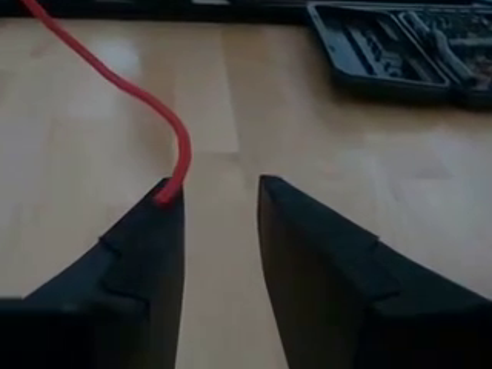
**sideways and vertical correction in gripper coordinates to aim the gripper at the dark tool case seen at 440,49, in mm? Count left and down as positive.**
-210, 39

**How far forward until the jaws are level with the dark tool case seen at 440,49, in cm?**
30.8

